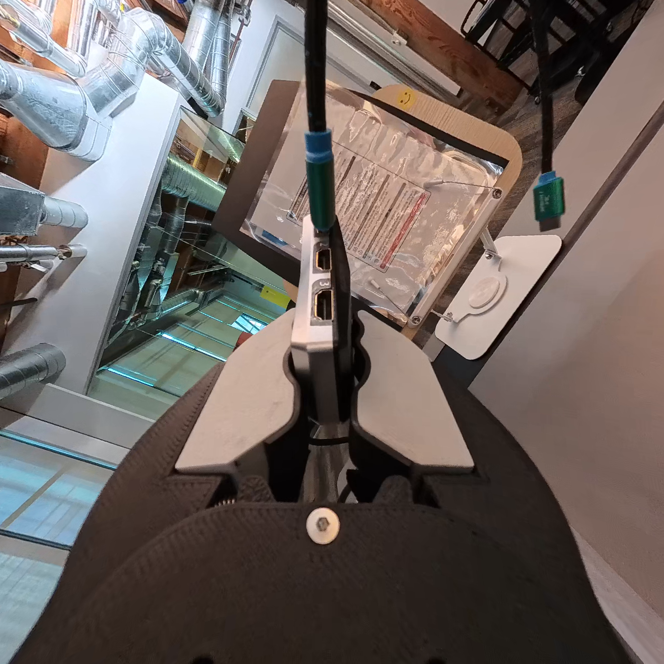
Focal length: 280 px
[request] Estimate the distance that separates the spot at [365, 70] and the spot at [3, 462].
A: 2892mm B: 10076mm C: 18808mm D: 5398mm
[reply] D
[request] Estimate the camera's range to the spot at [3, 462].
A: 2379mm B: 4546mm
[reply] A
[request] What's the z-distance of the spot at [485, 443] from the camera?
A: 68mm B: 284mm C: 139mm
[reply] A
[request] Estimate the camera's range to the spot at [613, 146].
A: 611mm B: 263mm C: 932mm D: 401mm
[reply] D
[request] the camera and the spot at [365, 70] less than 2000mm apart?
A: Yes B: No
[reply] B
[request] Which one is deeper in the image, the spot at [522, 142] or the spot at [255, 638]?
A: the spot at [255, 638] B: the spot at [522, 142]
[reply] B
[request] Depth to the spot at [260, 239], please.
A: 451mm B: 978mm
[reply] A
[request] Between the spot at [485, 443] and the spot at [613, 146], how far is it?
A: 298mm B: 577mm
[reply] B
